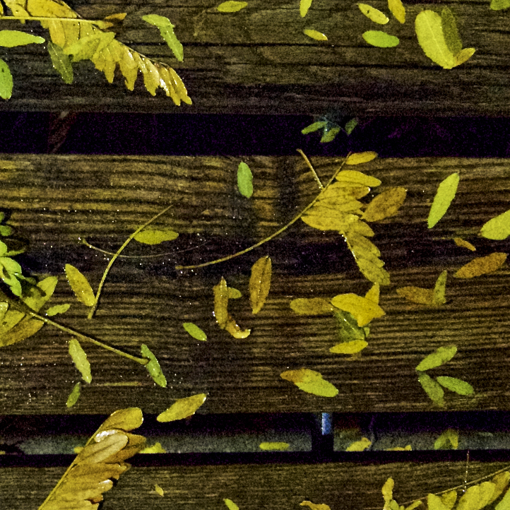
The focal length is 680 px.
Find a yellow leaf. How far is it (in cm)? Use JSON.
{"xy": [69, 498], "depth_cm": 36.8}
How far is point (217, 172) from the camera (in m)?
0.347
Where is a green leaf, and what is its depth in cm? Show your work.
Location: (443, 198)
Edges: (429, 227), (456, 172)
Size in pixels = √((456 - 429)² + (227 - 172)²) = 61 px
Actual size ≈ 3.3 cm
Distance = focal length × actual size / size in pixels = 680 × 3.3 / 61 = 36.8 cm
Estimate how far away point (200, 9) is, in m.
0.338
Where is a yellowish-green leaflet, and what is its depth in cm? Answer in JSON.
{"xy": [508, 224], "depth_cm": 35.5}
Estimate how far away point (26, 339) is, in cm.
35.7
